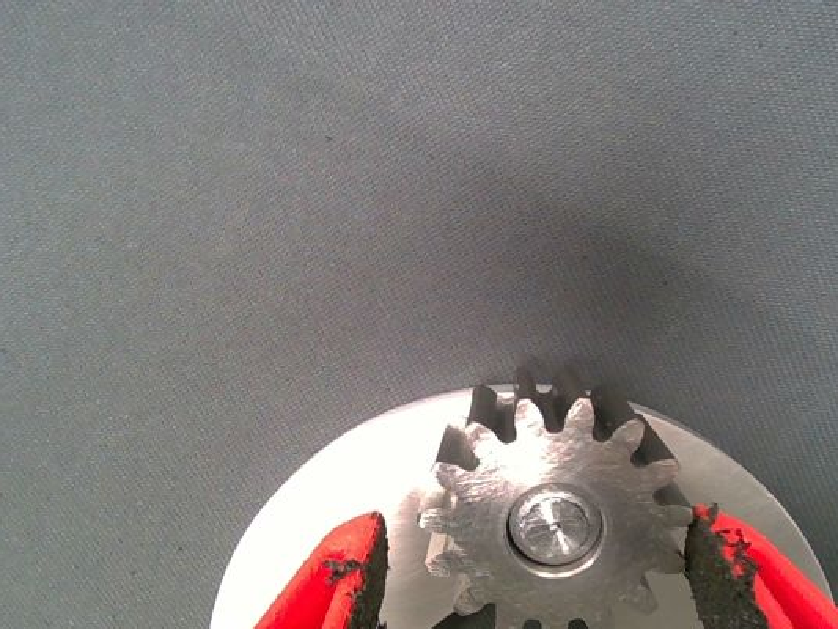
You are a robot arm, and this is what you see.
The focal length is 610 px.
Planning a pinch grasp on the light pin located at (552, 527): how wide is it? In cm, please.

1.4 cm.

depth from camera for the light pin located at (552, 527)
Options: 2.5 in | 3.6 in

3.6 in

